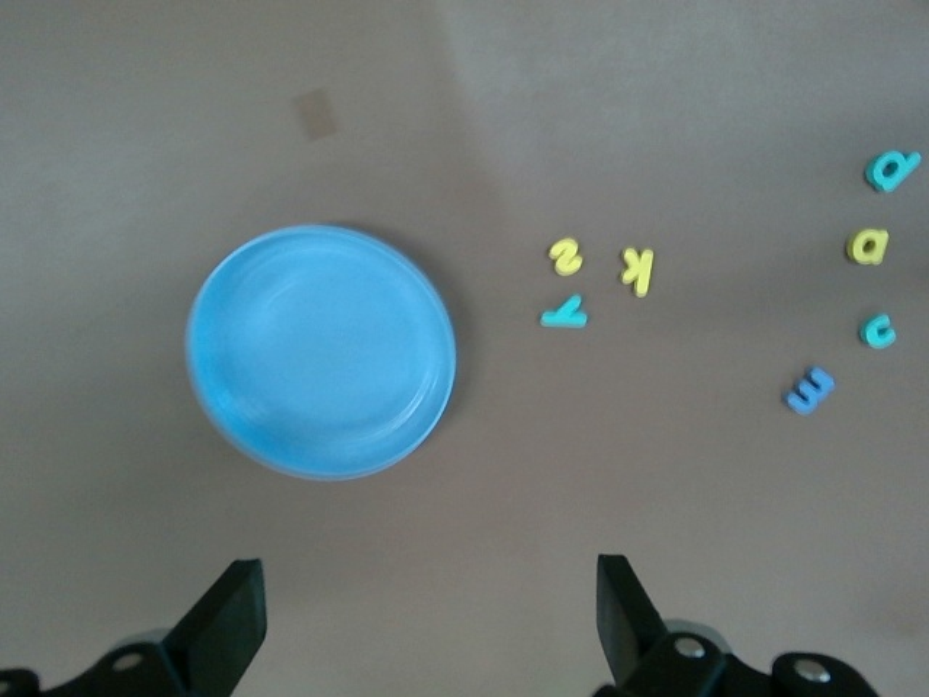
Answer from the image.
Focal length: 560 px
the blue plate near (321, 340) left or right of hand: Left.
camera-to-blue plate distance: 43.6 centimetres.
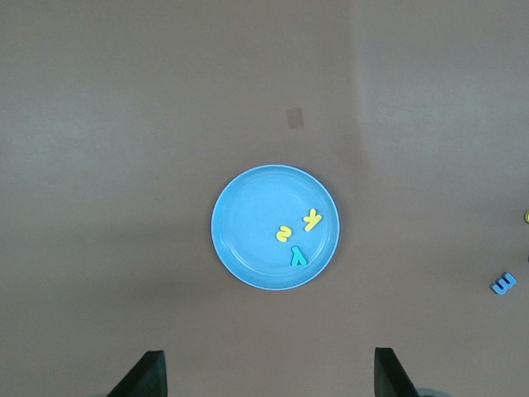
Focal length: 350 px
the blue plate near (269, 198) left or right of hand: Left.
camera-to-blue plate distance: 55.9 centimetres.
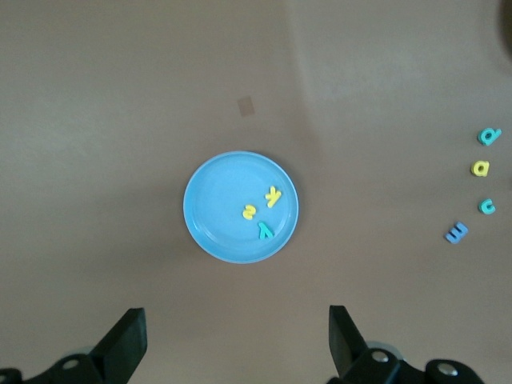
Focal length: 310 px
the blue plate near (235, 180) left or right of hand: Left.
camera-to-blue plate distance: 54.2 centimetres.
